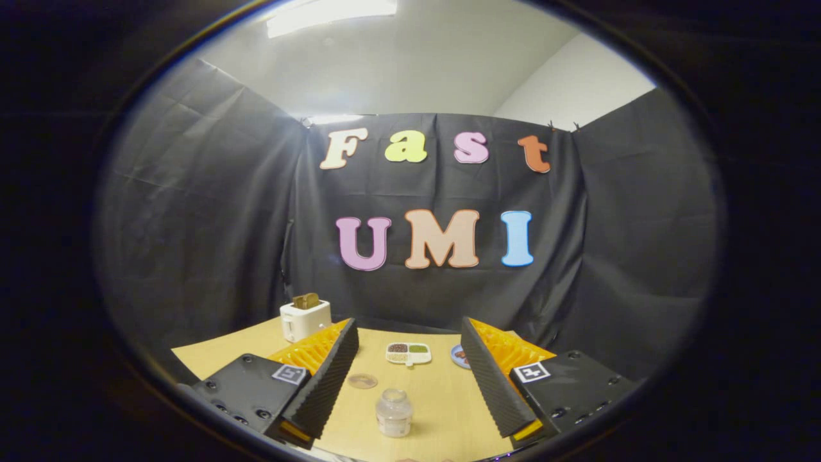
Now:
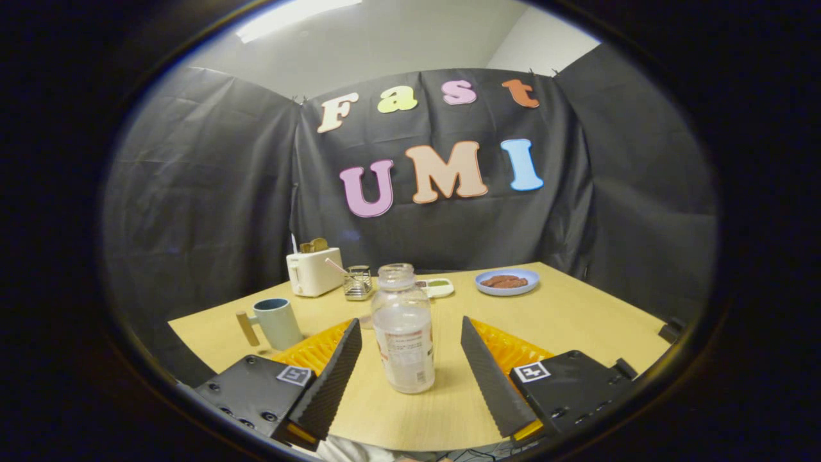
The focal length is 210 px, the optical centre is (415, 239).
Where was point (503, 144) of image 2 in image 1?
[503, 215]
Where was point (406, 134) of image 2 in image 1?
[410, 191]
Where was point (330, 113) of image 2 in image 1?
[335, 147]
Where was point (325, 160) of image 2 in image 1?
[323, 200]
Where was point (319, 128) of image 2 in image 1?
[322, 164]
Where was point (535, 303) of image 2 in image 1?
hidden
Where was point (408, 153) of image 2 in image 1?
[407, 215]
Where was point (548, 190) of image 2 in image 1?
[536, 266]
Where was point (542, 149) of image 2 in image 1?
[541, 221]
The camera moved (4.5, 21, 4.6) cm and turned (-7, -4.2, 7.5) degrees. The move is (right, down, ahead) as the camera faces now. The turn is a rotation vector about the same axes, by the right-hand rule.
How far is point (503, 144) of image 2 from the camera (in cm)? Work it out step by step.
Match in image 1: (503, 215)
Lens distortion: too large to triangulate
Depth by eye ≈ 82.5 cm
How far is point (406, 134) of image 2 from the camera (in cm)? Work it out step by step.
Match in image 1: (410, 191)
Lens distortion: too large to triangulate
Depth by eye ≈ 93.0 cm
